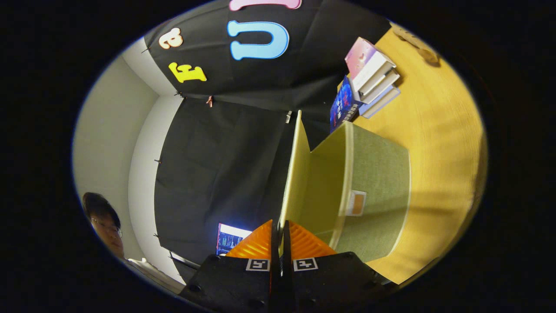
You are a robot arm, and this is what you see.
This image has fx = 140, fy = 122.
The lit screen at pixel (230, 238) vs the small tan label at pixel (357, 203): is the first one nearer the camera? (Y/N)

N

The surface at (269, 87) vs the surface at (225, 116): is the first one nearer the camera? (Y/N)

Y

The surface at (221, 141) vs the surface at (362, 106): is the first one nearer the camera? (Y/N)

N

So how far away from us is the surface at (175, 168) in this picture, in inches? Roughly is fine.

43

